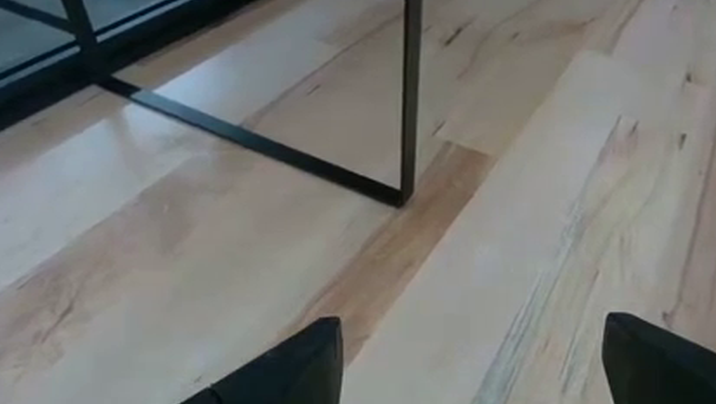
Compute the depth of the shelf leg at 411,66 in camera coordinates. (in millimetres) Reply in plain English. The depth of the shelf leg at 411,66 is 222 millimetres.
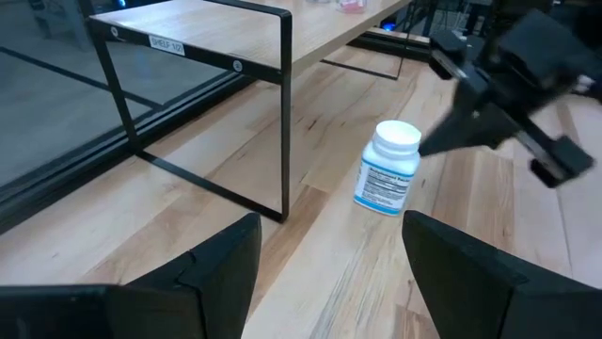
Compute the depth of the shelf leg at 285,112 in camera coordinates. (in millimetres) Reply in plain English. The depth of the shelf leg at 285,112 is 224 millimetres.
